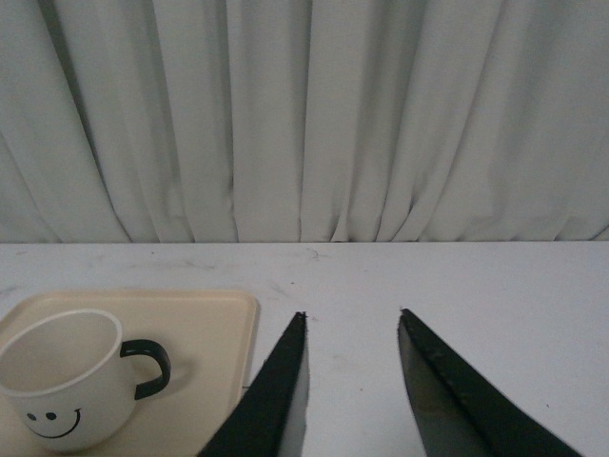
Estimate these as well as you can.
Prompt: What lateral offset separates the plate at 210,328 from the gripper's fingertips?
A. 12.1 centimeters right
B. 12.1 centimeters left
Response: B

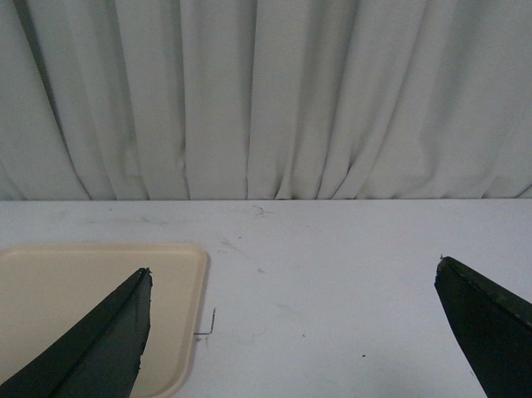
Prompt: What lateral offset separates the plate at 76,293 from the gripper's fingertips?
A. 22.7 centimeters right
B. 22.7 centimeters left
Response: B

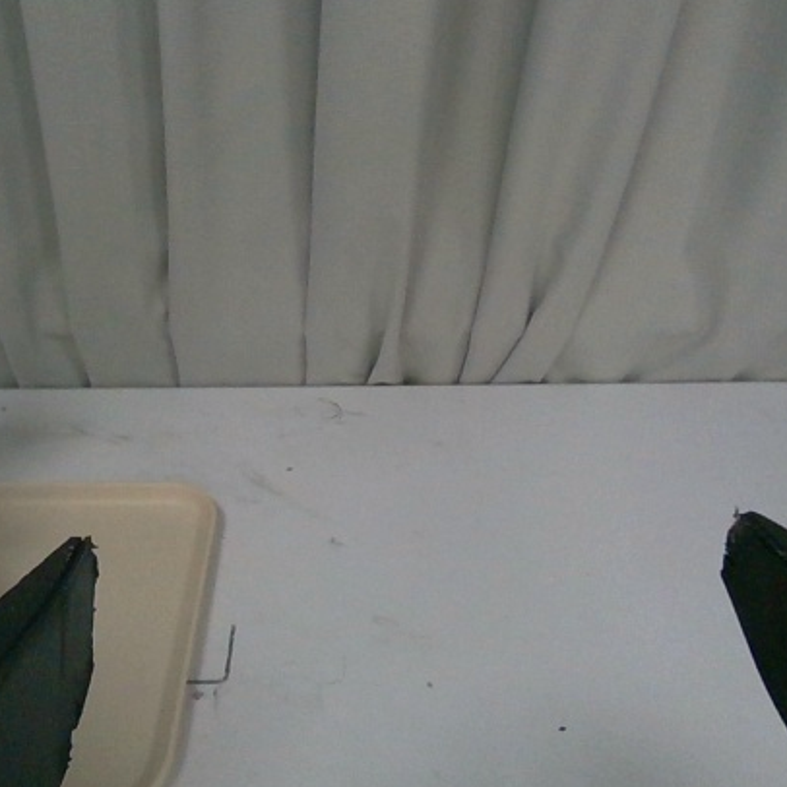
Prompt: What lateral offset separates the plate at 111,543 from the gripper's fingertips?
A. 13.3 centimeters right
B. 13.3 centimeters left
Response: B

